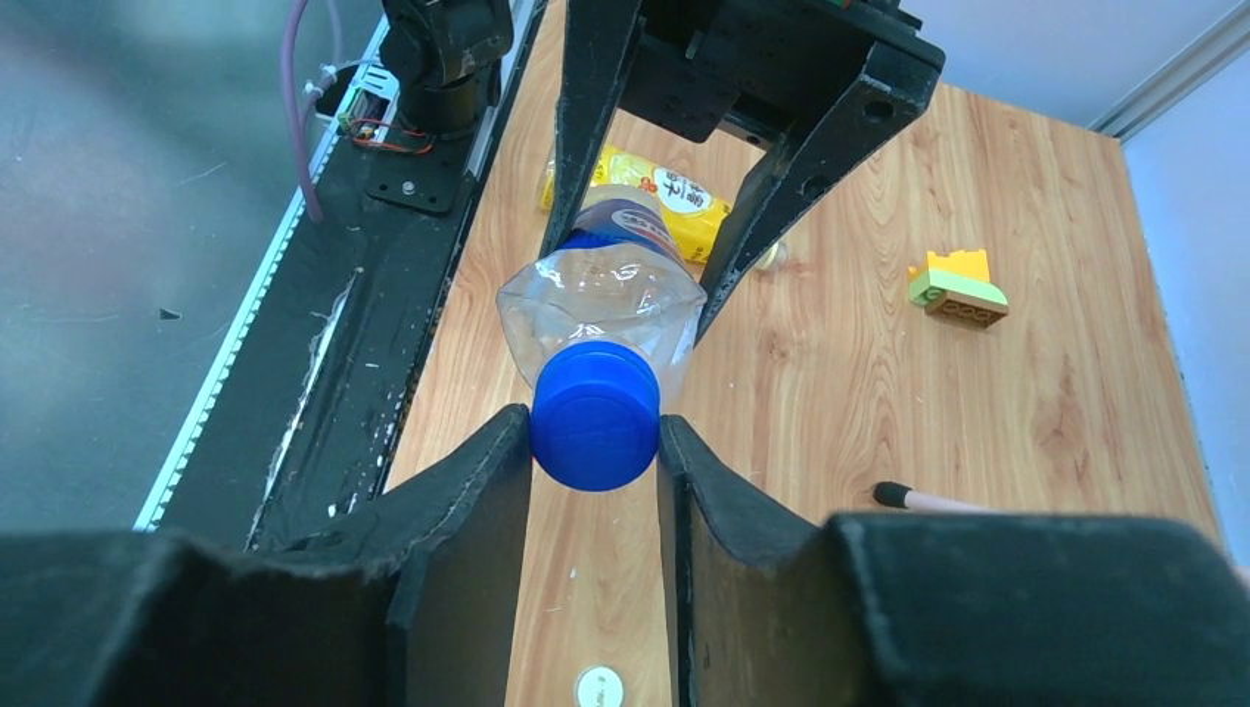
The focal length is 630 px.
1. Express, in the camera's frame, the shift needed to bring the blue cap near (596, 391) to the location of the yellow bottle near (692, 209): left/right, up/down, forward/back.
Right by 6 cm, up by 12 cm, forward by 38 cm
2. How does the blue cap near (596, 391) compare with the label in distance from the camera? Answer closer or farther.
Closer
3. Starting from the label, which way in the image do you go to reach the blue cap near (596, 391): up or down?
Down
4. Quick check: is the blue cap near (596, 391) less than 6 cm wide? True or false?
True
